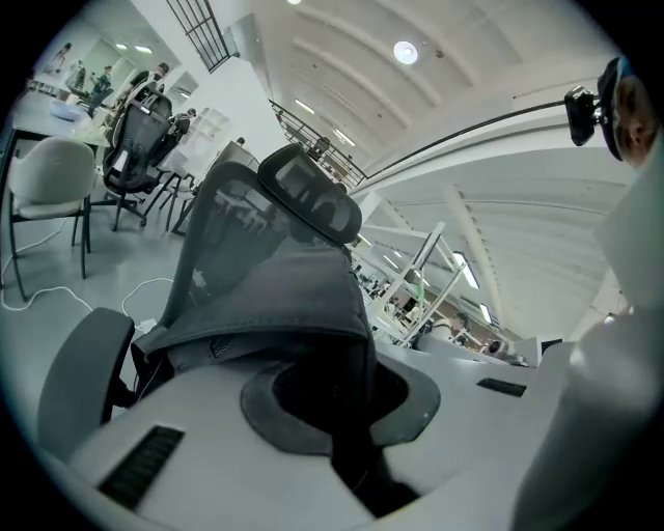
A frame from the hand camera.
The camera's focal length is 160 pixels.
More than 60 centimetres between the camera and the spot at pixel <397, 277>?
(a) No
(b) Yes
Answer:
b
Please determine whether the spot at pixel <341, 248> is closer to the camera than the spot at pixel <334, 168>.
(a) No
(b) Yes
Answer:
b
how far the spot at pixel <341, 248> from the spot at pixel <461, 191>
(a) 404.2 centimetres
(b) 755.5 centimetres
(c) 216.2 centimetres
Answer:
c
Compute the norm of the vector from the spot at pixel <296, 174> to the spot at pixel <397, 277>.
(a) 56.3 centimetres
(b) 385.8 centimetres
(c) 107.0 centimetres
(d) 203.2 centimetres
Answer:
c
Camera-to-spot at pixel <294, 186> range?
(a) 83.9 centimetres
(b) 9.5 centimetres
(c) 40.6 centimetres
(d) 19.6 centimetres
Answer:
c
Would you say the spot at pixel <372, 203> is behind the spot at pixel <296, 174>, depth-wise, from the camera's view?
(a) Yes
(b) No
Answer:
a
At what distance from the camera does the spot at pixel <461, 191> appear?
(a) 78.7 centimetres
(b) 163.2 centimetres
Answer:
b
